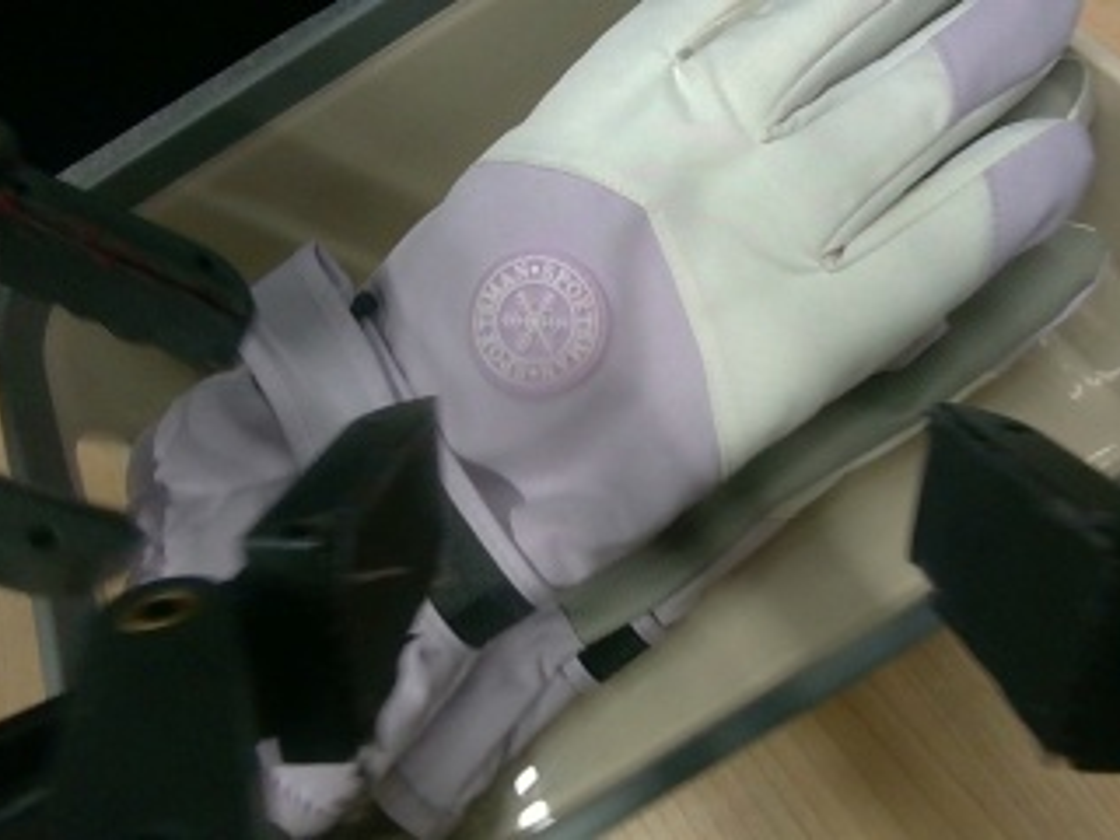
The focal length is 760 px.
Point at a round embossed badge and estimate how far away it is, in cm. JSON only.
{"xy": [540, 323], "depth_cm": 16.0}
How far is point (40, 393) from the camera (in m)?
0.187
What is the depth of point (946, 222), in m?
0.153
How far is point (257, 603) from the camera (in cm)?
6.7
